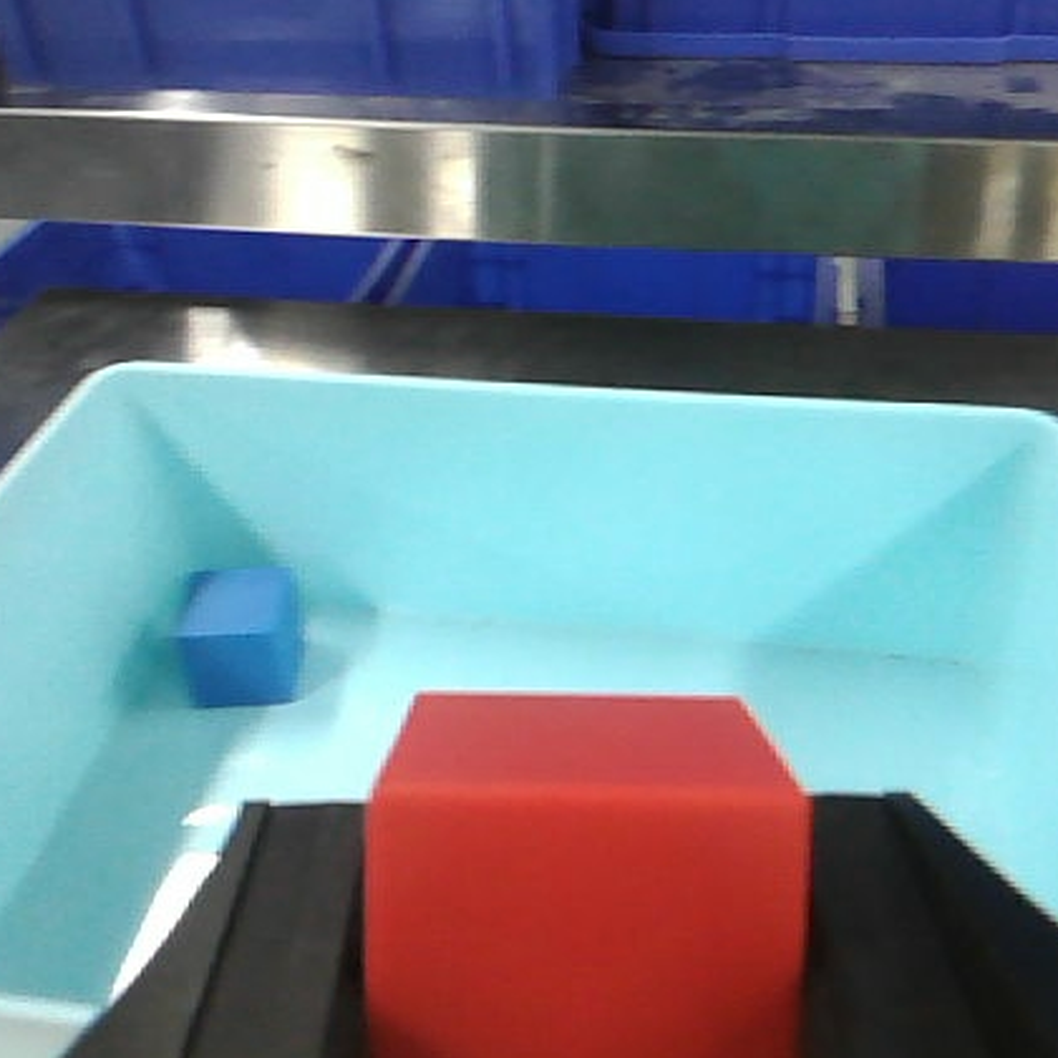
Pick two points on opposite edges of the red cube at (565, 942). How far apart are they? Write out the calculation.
Actual size ~ 3.2 cm
Endpoints: (366, 942), (804, 942)
Apparent size = 804 - 366 = 438 px
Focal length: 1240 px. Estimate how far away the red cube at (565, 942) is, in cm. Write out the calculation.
Depth = focal length * actual size / apparent size = 1240 * 3.2 / 438 = 9.1 cm
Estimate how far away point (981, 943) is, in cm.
8.3
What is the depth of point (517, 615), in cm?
45.6
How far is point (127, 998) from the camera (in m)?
0.083
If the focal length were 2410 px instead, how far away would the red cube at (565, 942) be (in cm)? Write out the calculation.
Depth = focal length * actual size / apparent size = 2410 * 3.2 / 438 = 17.6 cm
